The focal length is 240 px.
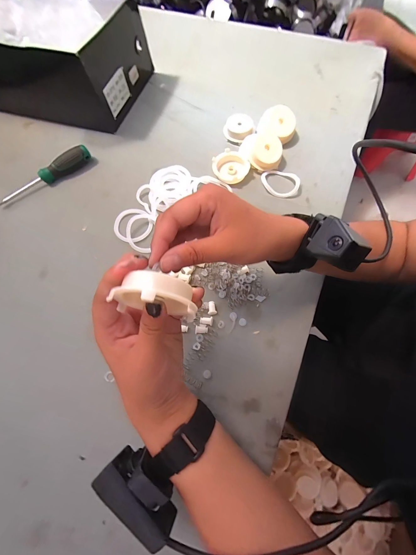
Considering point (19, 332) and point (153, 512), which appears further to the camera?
point (19, 332)

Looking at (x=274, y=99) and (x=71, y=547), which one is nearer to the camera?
(x=71, y=547)

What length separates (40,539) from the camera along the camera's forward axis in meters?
0.241

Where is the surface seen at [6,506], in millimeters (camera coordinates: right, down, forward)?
(-201, 229, 247)

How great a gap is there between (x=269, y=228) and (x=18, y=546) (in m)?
0.382

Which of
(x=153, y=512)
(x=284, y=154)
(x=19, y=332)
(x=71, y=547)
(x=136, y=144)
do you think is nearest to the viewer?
(x=153, y=512)

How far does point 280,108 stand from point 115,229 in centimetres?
32.6

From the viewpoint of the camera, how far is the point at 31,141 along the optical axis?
44.8 cm

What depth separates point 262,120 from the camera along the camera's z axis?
39.4 cm

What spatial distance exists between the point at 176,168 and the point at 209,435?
0.368 m

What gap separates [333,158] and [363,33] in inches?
30.89

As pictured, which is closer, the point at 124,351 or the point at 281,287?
the point at 124,351

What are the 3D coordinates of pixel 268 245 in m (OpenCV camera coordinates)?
(0.052, -0.027, 0.199)

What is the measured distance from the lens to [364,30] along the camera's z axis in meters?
0.764

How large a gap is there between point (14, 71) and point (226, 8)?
1.794 feet

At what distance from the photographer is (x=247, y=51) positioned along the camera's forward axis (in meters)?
0.517

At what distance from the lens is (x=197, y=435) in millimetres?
204

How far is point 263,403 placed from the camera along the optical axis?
10.55 inches

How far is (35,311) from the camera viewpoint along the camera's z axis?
325mm

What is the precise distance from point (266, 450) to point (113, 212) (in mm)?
381

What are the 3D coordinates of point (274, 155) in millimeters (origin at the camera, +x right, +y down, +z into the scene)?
(107, -192, 370)

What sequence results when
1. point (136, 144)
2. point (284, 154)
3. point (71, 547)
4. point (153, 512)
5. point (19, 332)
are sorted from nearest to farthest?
1. point (153, 512)
2. point (71, 547)
3. point (19, 332)
4. point (284, 154)
5. point (136, 144)

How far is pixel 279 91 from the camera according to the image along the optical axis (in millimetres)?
470
